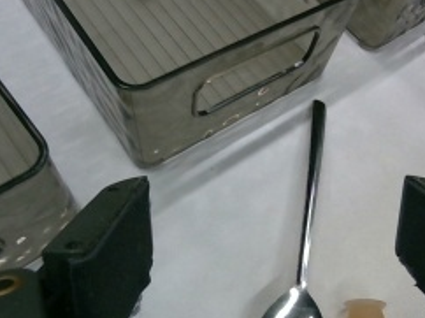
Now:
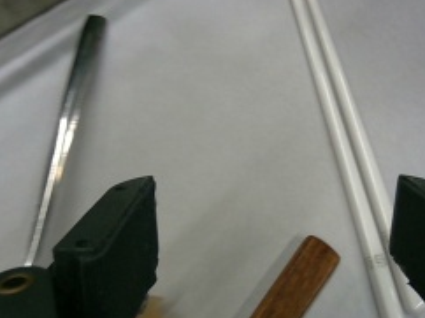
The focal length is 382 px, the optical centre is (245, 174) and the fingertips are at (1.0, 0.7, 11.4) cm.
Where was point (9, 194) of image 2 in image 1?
[271, 217]
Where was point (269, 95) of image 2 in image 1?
out of view
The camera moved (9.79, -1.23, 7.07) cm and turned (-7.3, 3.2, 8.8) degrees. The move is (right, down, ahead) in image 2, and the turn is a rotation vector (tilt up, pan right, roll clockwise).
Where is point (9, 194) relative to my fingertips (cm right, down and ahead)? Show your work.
Match in image 1: (271, 217)
Lens distortion: small
With the camera's turn undone = (271, 217) rotated by (7.3, -3.2, -8.8) degrees = (252, 165)
Disparity in x = 252 - 9 = 243 px
Pixels from centre = 252 - 245 = 7 px
Depth = (focal length × move right - pixels from centre × move ahead) / disparity = (382 × 9.79 - 7 × 7.07) / 243 = (3739.78 - 49.49) / 243 = 3690.29 / 243 = 15.2 cm
Right of the camera = (x - centre x) × depth / focal length = (9 - 245) × 15.2 / 382 = -9.4 cm
Down from the camera = (y - centre y) × depth / focal length = (194 - 174) × 15.2 / 382 = 0.8 cm
Offset = (right, down, depth) - fingertips = (-9.4, 0.8, 15.2) - (1.0, 0.7, 11.4) = (-10.4, 0.1, 3.8) cm
If I closed now, would that point be between the fingertips? no
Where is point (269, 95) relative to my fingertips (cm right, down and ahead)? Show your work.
Match in image 1: out of view, so can't triangulate
Estimated depth ≈ 18.5 cm
Right of the camera = (x - centre x) × depth / focal length = (269 - 245) × 18.5 / 382 = 1.2 cm
Down from the camera = (y - centre y) × depth / focal length = (95 - 174) × 18.5 / 382 = -3.8 cm
Offset = (right, down, depth) - fingertips = (1.2, -3.8, 18.5) - (1.0, 0.7, 11.4) = (0.2, -4.5, 7.1) cm
If I closed now, would that point be between the fingertips? no
